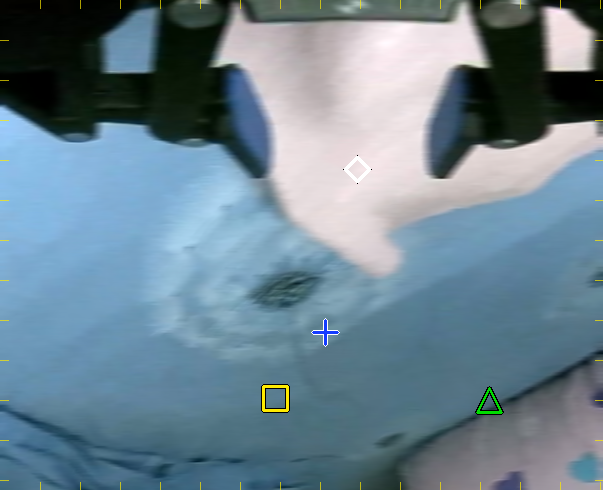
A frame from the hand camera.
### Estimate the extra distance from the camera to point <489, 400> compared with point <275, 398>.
21.9 centimetres behind.

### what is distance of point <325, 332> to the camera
The depth is 39.6 centimetres.

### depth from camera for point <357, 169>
Estimated at 26.0 centimetres.

